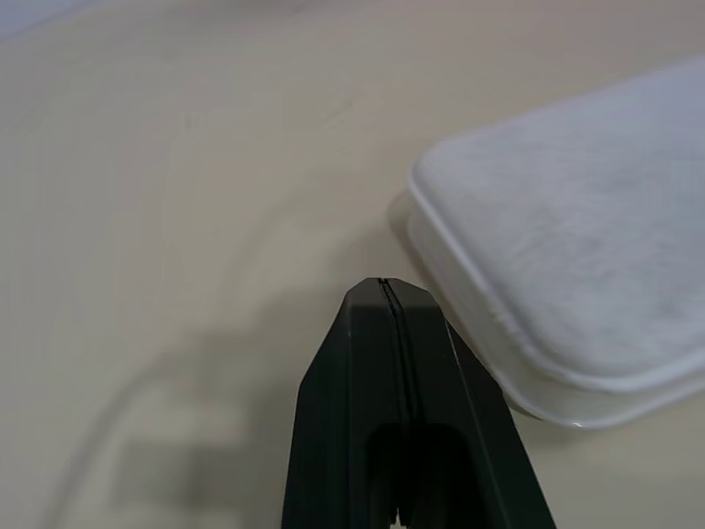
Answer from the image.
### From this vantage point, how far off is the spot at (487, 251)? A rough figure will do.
11 centimetres

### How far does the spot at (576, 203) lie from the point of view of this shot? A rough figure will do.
11 centimetres

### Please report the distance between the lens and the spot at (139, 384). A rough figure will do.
14 centimetres

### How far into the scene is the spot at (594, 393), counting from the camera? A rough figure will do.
9 centimetres

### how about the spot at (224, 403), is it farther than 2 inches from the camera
yes

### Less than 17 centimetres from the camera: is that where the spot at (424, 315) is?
yes

